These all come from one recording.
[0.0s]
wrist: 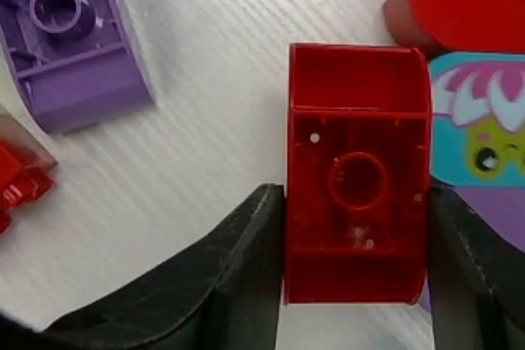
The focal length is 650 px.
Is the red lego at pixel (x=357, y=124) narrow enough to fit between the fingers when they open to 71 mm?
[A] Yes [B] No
[A]
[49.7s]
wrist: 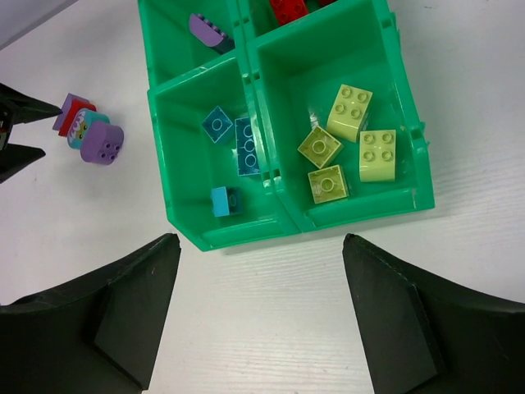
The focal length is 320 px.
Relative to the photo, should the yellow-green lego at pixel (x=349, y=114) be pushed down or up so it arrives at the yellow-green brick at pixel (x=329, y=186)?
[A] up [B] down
[B]
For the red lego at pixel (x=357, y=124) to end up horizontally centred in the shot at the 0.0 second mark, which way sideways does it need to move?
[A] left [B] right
[A]
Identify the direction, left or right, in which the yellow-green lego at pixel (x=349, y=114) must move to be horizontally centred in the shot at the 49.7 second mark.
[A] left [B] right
[A]
